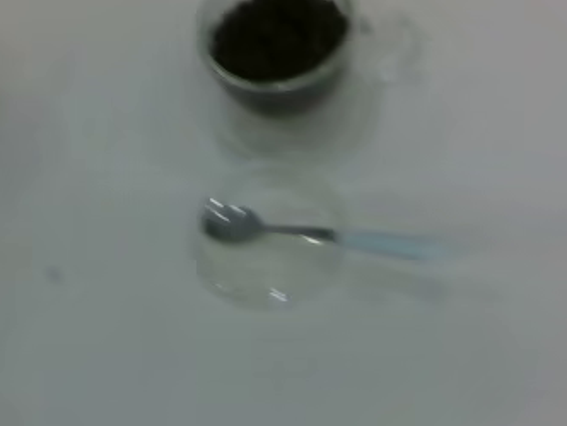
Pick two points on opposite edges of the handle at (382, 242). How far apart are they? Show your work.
Physical size ≈ 5.4 cm
Edges: (338, 235), (439, 252)
Size in pixels = √((439 − 338)² + (252 − 235)²) = 102 px
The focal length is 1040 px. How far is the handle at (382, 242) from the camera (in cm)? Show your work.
Distance = focal length × physical size ÷ size in pixels = 1040 × 5.4 ÷ 102 = 55.1 cm
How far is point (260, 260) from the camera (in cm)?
56.9
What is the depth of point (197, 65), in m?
0.635
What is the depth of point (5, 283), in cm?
59.5
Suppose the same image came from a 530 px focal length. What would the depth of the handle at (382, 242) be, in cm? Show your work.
Distance = focal length × physical size ÷ size in pixels = 530 × 5.4 ÷ 102 = 28.1 cm
